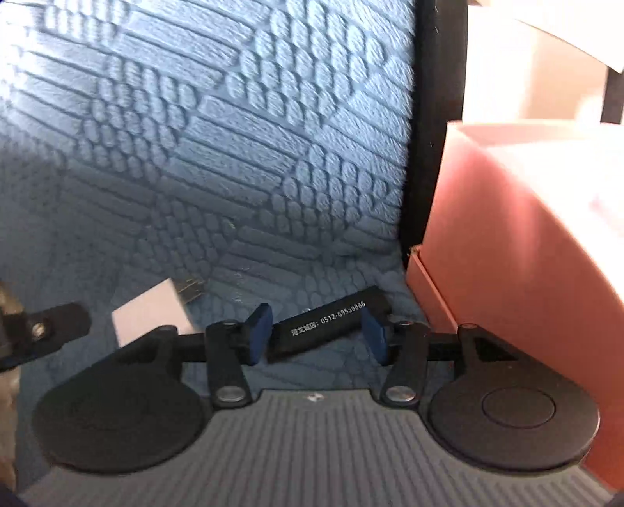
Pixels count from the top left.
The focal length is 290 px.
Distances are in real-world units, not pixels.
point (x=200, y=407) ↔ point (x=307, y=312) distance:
12.7 cm.
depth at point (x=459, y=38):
10.9 cm.
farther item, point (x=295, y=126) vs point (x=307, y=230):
Point (x=307, y=230).
